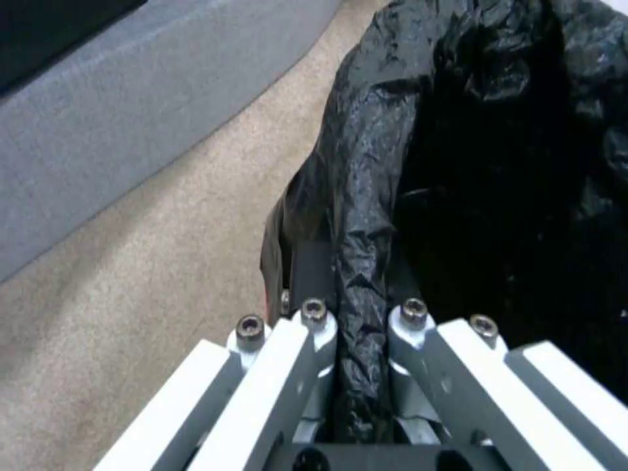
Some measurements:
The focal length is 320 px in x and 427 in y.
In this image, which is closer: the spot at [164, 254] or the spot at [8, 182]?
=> the spot at [8, 182]
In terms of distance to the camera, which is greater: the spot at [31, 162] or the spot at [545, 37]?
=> the spot at [31, 162]
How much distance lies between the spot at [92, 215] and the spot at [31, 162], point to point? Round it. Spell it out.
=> five inches
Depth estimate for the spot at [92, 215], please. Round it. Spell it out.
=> eighteen inches
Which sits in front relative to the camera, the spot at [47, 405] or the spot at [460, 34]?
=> the spot at [460, 34]
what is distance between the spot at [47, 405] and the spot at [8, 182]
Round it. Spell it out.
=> eight inches
